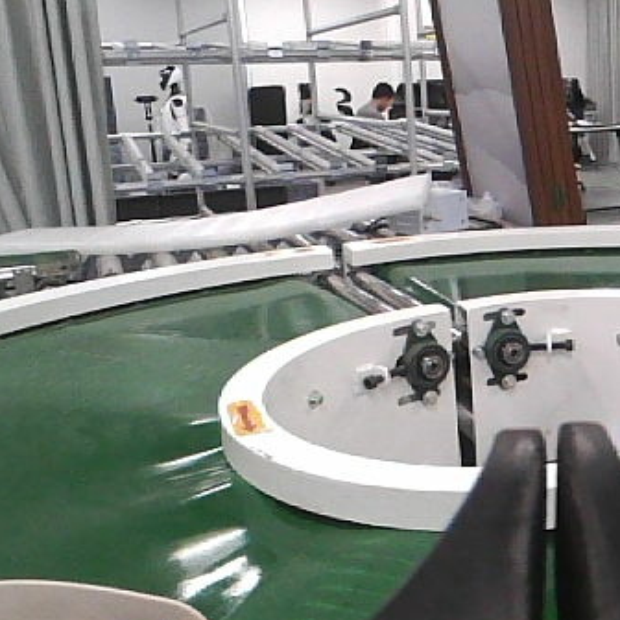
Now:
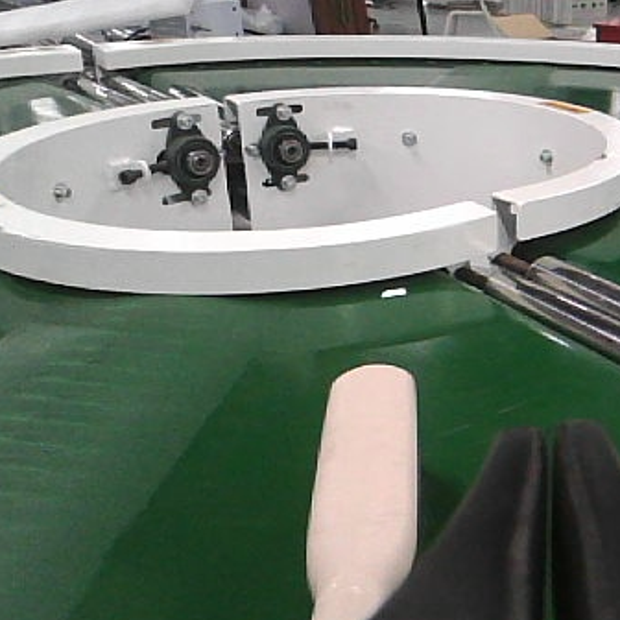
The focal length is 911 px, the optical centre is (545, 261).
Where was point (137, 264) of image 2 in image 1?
[383, 499]
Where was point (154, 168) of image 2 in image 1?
[393, 373]
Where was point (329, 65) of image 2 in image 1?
[546, 255]
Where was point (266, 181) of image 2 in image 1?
[489, 380]
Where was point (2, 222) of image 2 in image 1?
[272, 450]
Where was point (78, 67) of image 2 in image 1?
[329, 265]
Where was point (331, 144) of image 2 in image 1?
[550, 346]
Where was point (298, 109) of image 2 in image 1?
[520, 313]
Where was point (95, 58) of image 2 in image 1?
[343, 255]
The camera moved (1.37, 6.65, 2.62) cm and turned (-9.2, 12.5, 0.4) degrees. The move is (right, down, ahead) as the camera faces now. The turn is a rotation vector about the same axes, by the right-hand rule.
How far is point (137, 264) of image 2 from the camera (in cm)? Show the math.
In image 1: (383, 499)
Lens distortion: small
With the camera's turn undone = (383, 499) rotated by (9.2, -12.5, -0.4) degrees = (175, 359)
Shift in y = 359 − 264 = 95 px
Pixels from centre = 359 − 261 = 98 px
Depth = (focal length × move down − pixels from centre × move ahead) / shift = (911 × 6.65 − 98 × 2.62) / 95 = (6058.15 − 256.76) / 95 = 5801.39 / 95 = 61.1 cm
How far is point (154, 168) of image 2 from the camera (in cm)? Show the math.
In image 1: (393, 373)
Lens distortion: small
With the camera's turn undone = (393, 373) rotated by (9.2, -12.5, -0.4) degrees = (179, 230)
Shift in y = 230 − 168 = 62 px
Pixels from centre = 230 − 261 = -31 px
Depth = (focal length × move down − pixels from centre × move ahead) / shift = (911 × 6.65 − (-31) × 2.62) / 62 = (6058.15 − (-81.22)) / 62 = 6139.37 / 62 = 99.0 cm
